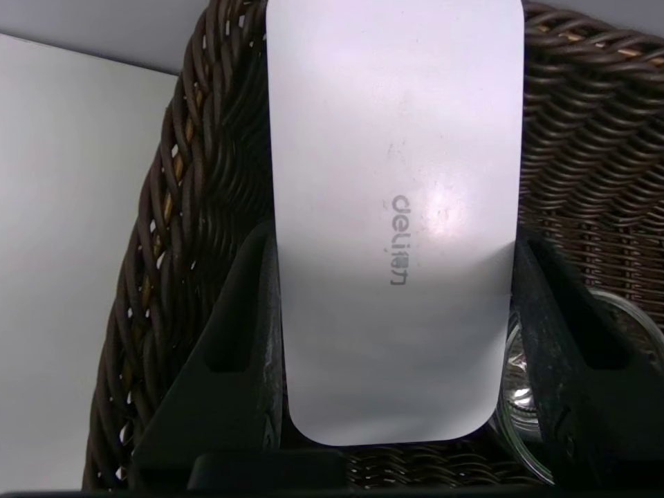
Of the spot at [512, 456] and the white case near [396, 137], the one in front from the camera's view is the white case near [396, 137].
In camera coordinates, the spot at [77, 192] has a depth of 23.5 centimetres.
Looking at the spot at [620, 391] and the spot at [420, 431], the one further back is the spot at [420, 431].
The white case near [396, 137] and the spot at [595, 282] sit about 17.3 centimetres from each other.
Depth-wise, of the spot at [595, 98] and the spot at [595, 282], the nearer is the spot at [595, 98].
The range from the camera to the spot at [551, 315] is 9.3 centimetres.
